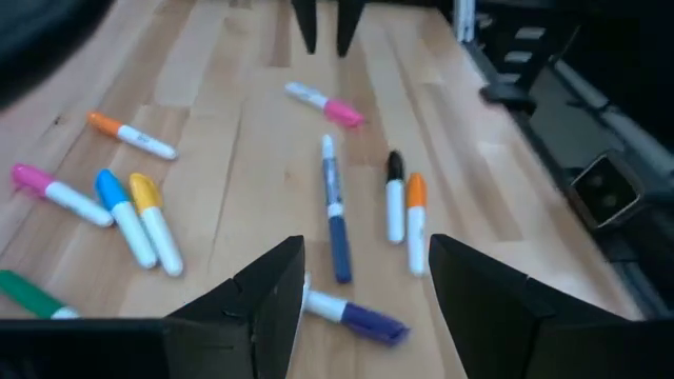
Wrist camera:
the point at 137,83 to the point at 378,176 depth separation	5 cm
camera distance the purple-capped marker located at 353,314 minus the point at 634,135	-167 cm
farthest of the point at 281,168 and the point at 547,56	the point at 547,56
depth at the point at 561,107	200 cm
